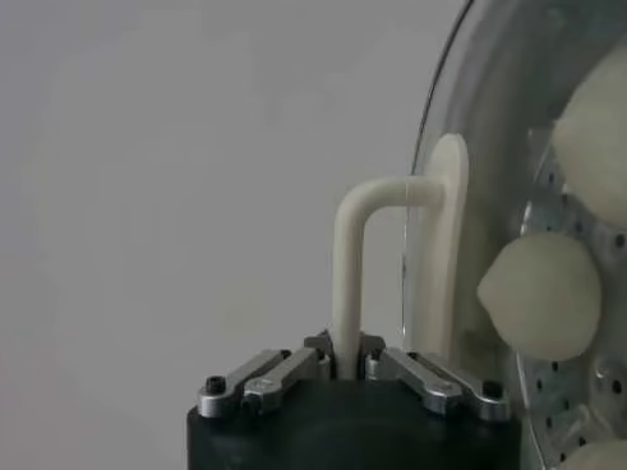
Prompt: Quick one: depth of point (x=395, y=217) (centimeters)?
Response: Roughly 55.0 centimeters from the viewpoint.

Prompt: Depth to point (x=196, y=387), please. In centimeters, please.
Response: About 57.9 centimeters from the camera.

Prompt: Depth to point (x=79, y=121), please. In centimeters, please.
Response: Estimated at 54.1 centimeters.

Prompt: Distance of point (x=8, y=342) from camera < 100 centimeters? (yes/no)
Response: Yes.

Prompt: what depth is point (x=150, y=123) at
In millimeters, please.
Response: Around 552 millimeters.

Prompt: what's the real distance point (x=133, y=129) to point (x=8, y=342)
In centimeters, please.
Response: It's about 33.5 centimeters.

